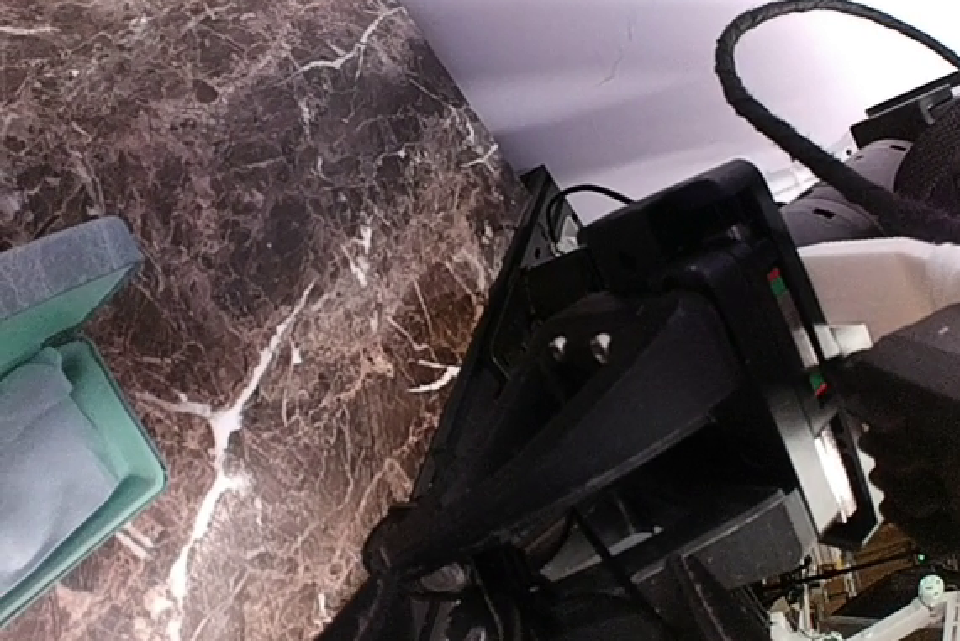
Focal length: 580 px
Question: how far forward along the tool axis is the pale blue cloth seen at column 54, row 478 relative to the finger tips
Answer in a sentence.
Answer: Measured along the approach axis, the fingertips are short of the pale blue cloth seen at column 54, row 478 by 0.042 metres.

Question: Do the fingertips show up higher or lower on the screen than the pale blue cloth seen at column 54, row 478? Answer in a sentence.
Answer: In the image, the fingertips appear lower than the pale blue cloth seen at column 54, row 478.

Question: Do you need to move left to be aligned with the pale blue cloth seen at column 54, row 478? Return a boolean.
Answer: True

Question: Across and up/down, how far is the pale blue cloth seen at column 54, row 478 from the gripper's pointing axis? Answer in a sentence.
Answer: The alignment correction needed for the pale blue cloth seen at column 54, row 478 in gripper coordinates is 0.165 metres left and 0.034 metres down.

